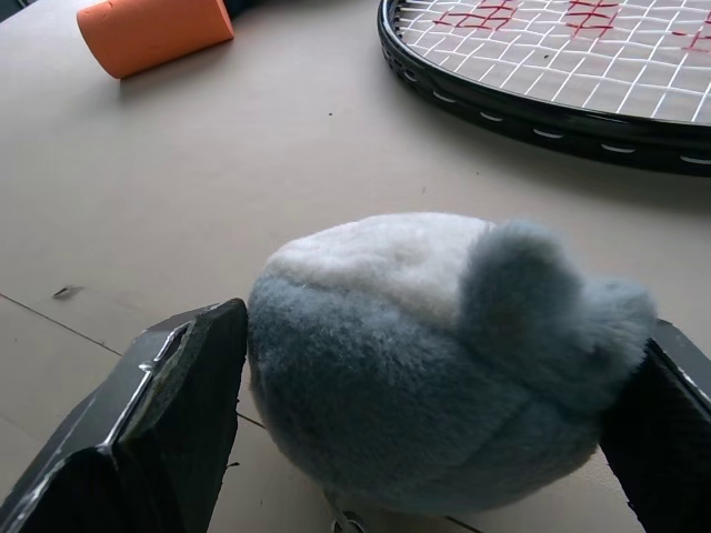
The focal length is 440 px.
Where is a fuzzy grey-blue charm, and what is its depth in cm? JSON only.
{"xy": [432, 368], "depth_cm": 6.8}
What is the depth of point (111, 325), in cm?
17.0
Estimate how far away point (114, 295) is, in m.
0.180
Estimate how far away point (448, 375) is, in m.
0.068
